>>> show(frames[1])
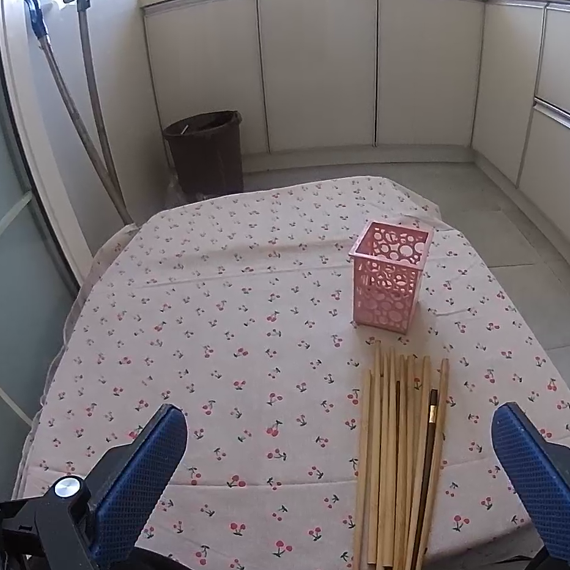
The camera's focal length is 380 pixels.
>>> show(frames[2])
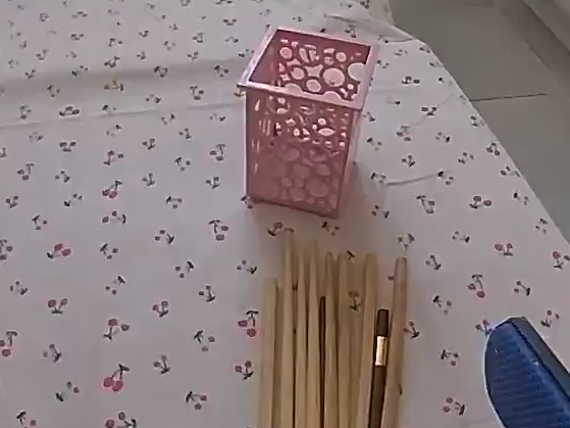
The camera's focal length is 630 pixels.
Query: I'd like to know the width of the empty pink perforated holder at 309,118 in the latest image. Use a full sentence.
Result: The physical width of the empty pink perforated holder at 309,118 in the latest image comes out to 0.072 meters.
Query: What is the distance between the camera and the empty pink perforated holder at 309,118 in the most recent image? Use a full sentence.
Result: The empty pink perforated holder at 309,118 in the most recent image has a depth from the camera of 0.382 meters.
